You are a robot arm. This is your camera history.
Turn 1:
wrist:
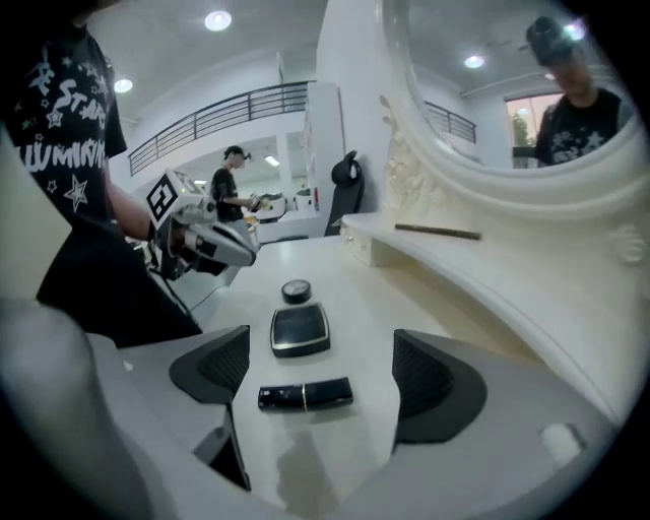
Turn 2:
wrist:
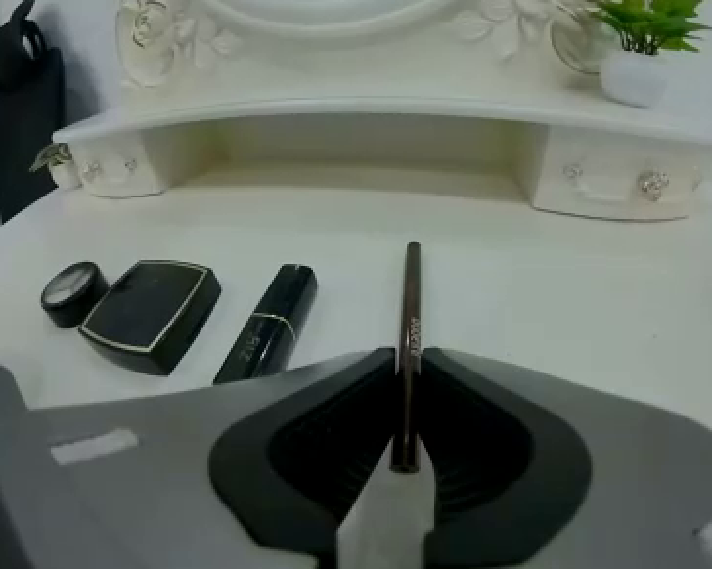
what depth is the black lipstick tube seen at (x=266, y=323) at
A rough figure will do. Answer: Around 5 in.
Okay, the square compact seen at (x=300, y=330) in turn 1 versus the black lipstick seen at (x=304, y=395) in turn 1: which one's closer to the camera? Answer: The nearer one is the black lipstick.
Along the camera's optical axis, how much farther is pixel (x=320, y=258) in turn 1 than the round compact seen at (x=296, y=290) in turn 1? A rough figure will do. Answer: The gap is 7 in.
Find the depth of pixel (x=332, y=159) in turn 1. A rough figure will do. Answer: That's 44 in.
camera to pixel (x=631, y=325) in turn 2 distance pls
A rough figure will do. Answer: It's 5 in away.
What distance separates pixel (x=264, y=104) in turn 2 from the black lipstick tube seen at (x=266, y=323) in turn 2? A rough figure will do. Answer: roughly 7 in
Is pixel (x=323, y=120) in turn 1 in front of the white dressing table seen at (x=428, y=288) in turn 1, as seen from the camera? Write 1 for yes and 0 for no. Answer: 0
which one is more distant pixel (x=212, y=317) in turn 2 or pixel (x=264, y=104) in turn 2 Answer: Pixel (x=264, y=104) in turn 2 is further.
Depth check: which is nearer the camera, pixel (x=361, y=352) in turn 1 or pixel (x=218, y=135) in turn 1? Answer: It looks like pixel (x=361, y=352) in turn 1 is nearer.
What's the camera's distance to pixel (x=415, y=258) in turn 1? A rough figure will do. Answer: Roughly 6 in from the viewpoint.
